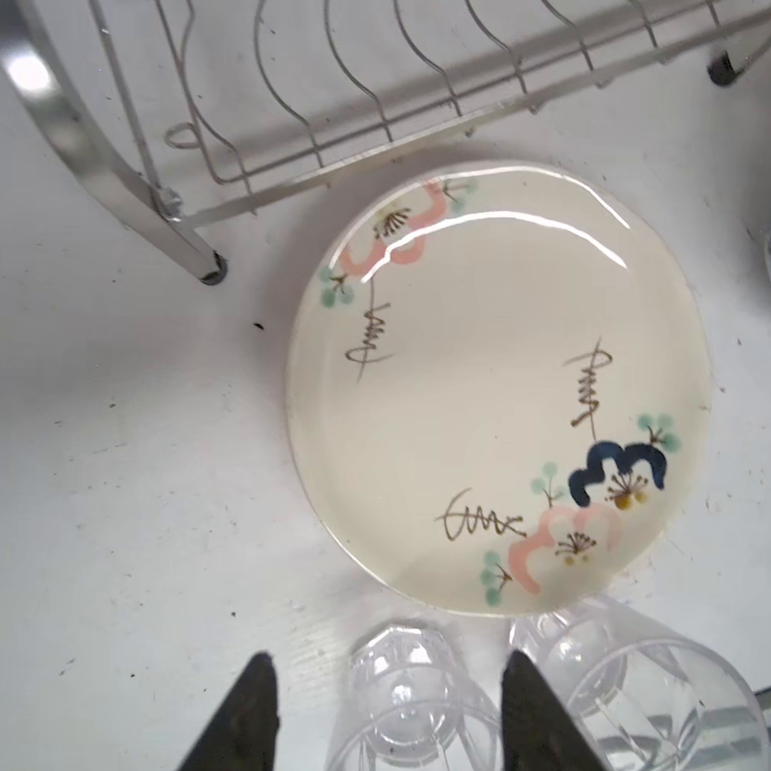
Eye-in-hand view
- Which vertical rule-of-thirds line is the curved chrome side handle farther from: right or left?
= right
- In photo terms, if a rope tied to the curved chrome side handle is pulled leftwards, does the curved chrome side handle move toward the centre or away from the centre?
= away from the centre
